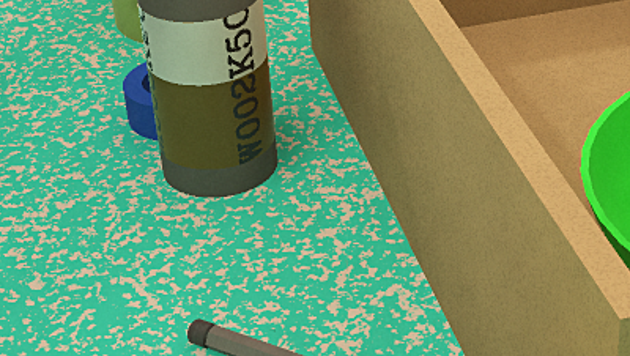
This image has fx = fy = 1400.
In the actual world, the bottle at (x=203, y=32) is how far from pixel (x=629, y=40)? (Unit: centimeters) about 24.7 centimeters
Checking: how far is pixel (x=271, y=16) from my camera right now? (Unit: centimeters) about 76.5 centimeters
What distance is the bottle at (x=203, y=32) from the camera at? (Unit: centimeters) about 57.9 centimeters
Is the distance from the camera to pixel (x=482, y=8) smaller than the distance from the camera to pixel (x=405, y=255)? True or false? false
